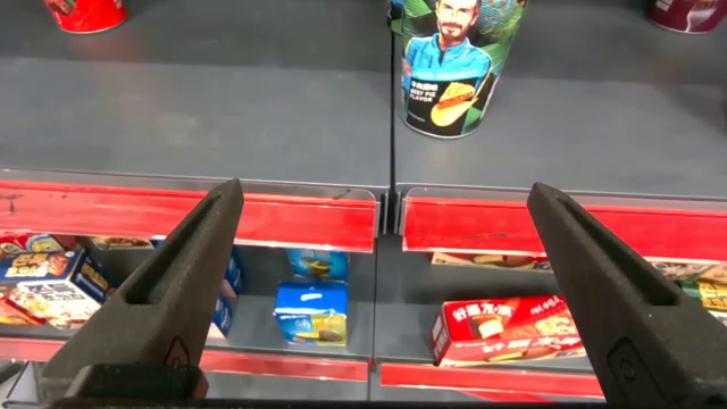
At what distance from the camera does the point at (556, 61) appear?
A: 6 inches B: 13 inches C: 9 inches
B

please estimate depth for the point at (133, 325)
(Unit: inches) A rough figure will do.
3 inches.

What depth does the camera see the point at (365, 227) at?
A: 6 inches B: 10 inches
B

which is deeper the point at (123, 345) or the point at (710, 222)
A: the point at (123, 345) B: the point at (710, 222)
B

